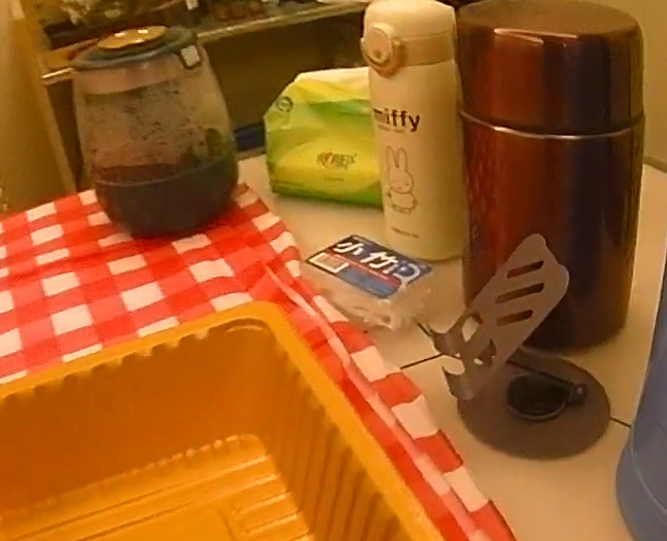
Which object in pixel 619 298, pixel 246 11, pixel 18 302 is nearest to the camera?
pixel 619 298

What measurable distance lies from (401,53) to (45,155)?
110.8 centimetres

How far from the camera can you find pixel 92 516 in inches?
14.74

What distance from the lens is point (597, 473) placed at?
15.02 inches

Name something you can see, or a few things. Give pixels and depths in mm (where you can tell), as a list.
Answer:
- white bottle (410, 130): 518 mm
- orange plastic tray (93, 367): 383 mm
- brown flask (549, 160): 417 mm
- phone stand (513, 358)

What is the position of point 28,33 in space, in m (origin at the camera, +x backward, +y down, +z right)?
(-1.024, -0.361, -0.420)

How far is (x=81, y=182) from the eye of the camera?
1173mm

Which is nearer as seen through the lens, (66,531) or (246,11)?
(66,531)

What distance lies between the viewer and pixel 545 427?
409mm

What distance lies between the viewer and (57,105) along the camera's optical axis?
1.085 m

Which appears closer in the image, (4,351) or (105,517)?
(105,517)

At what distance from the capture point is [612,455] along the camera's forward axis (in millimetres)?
391

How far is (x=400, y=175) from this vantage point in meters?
0.542

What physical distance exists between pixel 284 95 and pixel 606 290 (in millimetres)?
339

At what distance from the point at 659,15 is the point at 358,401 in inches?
37.46

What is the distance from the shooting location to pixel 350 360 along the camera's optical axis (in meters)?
0.459

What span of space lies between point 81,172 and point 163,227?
24.20 inches

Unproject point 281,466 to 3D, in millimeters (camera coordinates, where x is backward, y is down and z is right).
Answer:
(-388, 101, -26)
